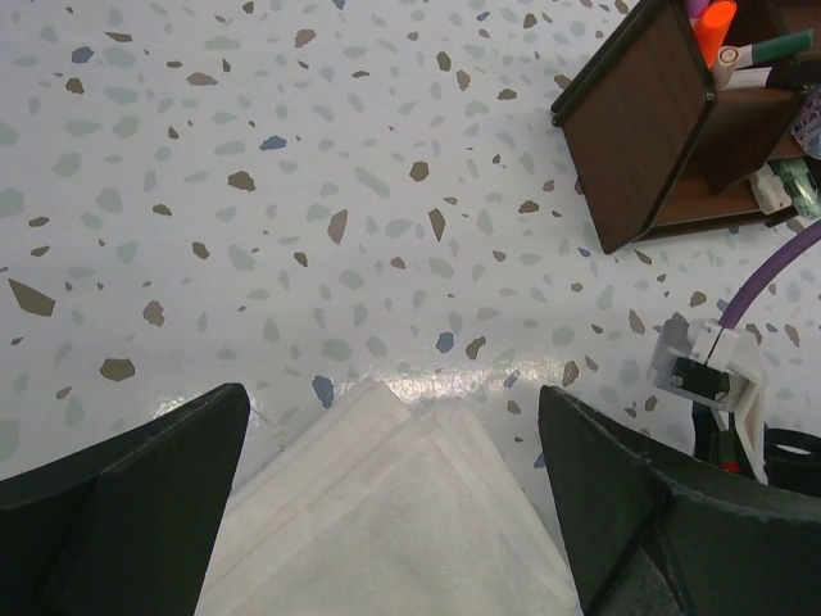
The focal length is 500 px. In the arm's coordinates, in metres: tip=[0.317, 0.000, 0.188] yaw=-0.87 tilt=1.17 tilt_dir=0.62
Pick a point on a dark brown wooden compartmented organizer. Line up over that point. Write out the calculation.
Dark brown wooden compartmented organizer: pixel (665, 148)
Spot straight below the gripper: (349, 434)
Error right in the picture ≈ 0.190 m
Error up in the picture ≈ 0.180 m
Picture right, in the arm's axes = (cos(yaw), sin(yaw)) = (cos(-0.87), sin(-0.87)) = (0.645, -0.764)
Picture up, in the arm's axes = (-sin(yaw), cos(yaw)) = (0.764, 0.645)
Move = error right × picture right + error up × picture up = 0.190 × (0.645, -0.764) + 0.180 × (0.764, 0.645) = (0.260, -0.029) m
Goal = tip + move = (0.317, 0.000) + (0.260, -0.029) = (0.577, -0.029) m
Length of the move = √(0.260² + (-0.029)²) = 0.262 m
Lined up before moving (within 0.02 m)? 0.262 ≥ 0.02, so no
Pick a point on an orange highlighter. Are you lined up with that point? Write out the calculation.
Orange highlighter: pixel (711, 28)
Spot straight below the gripper: (349, 434)
Error right in the picture ≈ 0.190 m
Error up in the picture ≈ 0.225 m
Picture right, in the arm's axes = (cos(yaw), sin(yaw)) = (cos(-0.87), sin(-0.87)) = (0.645, -0.764)
Picture up, in the arm's axes = (-sin(yaw), cos(yaw)) = (0.764, 0.645)
Move = error right × picture right + error up × picture up = 0.190 × (0.645, -0.764) + 0.225 × (0.764, 0.645) = (0.294, 0.000) m
Goal = tip + move = (0.317, 0.000) + (0.294, 0.000) = (0.611, 0.000) m
Length of the move = √(0.294² + 0.000²) = 0.294 m
Lined up (within 0.02 m)? 0.294 ≥ 0.02, so no
